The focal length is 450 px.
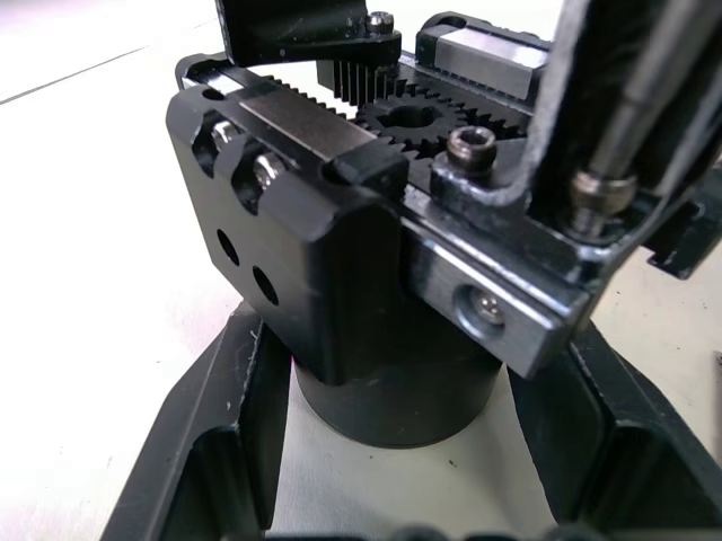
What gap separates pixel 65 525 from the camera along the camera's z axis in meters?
0.079

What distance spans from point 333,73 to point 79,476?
0.092 m

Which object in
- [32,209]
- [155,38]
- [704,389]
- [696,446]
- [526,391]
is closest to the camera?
[696,446]

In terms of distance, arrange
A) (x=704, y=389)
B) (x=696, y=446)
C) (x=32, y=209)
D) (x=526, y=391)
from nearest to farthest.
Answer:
(x=696, y=446), (x=526, y=391), (x=704, y=389), (x=32, y=209)

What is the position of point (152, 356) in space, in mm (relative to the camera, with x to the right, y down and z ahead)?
(-49, 21, 104)

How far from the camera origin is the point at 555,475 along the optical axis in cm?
6.8

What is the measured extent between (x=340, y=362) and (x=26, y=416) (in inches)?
3.32

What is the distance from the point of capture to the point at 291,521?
81mm

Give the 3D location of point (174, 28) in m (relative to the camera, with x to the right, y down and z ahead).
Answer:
(-0.111, -0.143, 0.262)

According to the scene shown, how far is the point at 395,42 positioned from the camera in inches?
2.93

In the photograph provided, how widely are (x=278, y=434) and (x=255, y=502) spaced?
1.1 centimetres

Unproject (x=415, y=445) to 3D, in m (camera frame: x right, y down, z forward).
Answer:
(0.011, 0.036, 0.089)

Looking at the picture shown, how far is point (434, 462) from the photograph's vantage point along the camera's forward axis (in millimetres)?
88

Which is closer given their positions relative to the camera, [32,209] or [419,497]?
[419,497]

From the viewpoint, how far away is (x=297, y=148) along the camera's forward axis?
53 millimetres

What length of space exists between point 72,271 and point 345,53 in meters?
0.101

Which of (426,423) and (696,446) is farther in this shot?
(426,423)

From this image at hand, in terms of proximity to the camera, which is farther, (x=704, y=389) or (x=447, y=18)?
(x=704, y=389)

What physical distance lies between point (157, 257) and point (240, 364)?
0.078 meters

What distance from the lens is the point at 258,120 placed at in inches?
2.20

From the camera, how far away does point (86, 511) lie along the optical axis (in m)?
0.081

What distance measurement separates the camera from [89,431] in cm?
9.2

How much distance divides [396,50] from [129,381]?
0.090 metres
